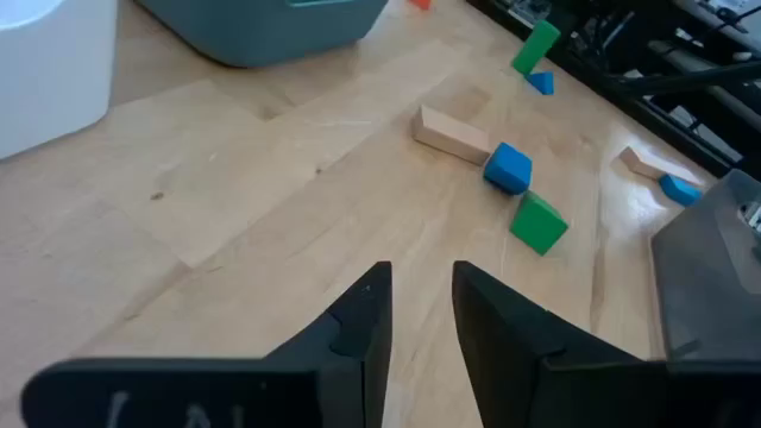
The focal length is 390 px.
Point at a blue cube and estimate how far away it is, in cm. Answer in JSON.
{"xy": [508, 165], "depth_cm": 28.3}
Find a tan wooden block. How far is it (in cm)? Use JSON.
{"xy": [450, 136], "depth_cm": 28.8}
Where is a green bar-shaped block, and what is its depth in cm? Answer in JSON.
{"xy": [542, 37], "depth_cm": 48.0}
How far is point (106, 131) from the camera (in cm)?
17.8
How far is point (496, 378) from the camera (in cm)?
7.5
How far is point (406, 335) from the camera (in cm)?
17.7
